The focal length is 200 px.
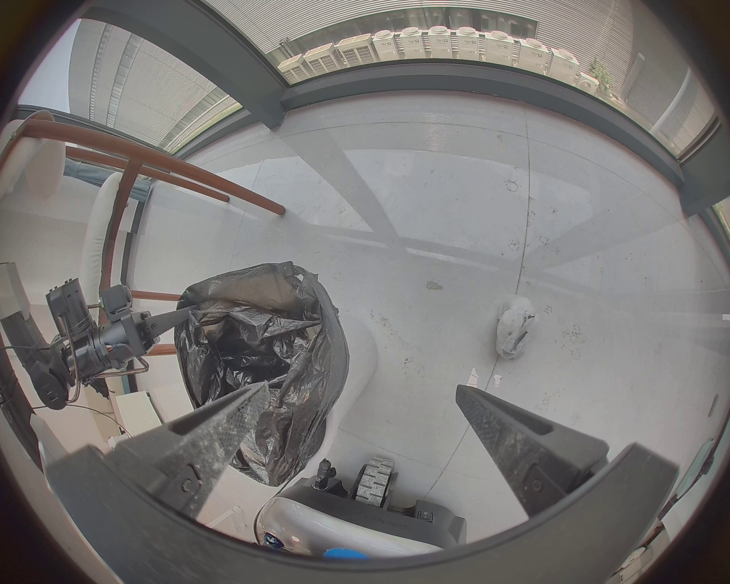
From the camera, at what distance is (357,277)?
410mm

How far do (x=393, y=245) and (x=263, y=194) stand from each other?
1.412 feet

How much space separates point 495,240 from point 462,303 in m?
0.13

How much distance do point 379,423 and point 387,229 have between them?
42.0cm

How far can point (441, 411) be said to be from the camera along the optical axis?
348 millimetres

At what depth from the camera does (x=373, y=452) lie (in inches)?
15.49

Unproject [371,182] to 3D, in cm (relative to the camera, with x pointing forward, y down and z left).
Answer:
(40.1, -24.5, -1.5)

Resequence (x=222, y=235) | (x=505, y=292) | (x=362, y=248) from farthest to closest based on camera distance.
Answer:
(x=222, y=235)
(x=362, y=248)
(x=505, y=292)

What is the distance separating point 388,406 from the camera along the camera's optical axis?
1.266 feet

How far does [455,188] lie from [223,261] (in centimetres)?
69.0

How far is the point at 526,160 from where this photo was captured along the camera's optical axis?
0.919 ft

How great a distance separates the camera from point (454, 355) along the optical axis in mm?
344

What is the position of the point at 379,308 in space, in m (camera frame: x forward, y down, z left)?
(0.394, 0.032, -0.030)

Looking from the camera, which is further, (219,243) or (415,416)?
(219,243)

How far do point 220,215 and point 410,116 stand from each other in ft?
2.23

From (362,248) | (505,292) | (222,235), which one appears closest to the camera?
(505,292)

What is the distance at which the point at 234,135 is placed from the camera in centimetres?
63.3

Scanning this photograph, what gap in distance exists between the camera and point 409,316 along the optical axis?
1.225 ft

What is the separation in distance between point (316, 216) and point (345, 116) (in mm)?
307

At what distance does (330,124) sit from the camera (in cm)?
44.4

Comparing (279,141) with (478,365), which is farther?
(279,141)

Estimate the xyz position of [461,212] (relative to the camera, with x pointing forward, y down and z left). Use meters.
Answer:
(0.338, -0.154, -0.185)

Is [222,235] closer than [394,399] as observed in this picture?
No
